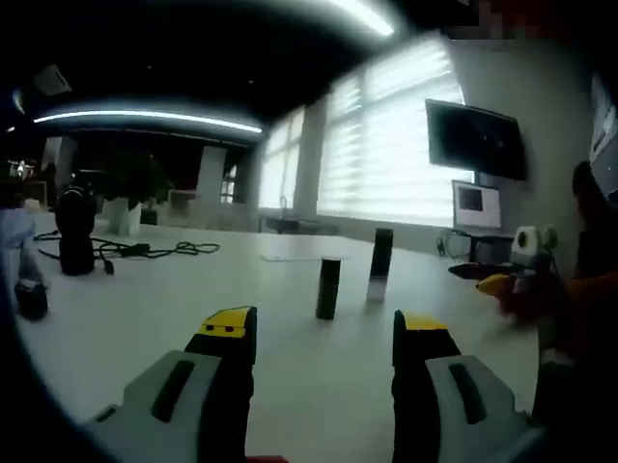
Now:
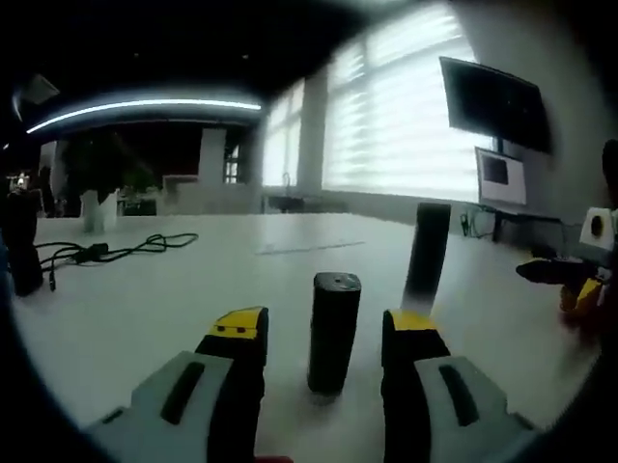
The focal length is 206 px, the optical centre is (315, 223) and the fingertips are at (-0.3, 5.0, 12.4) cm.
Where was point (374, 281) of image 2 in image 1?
[355, 292]
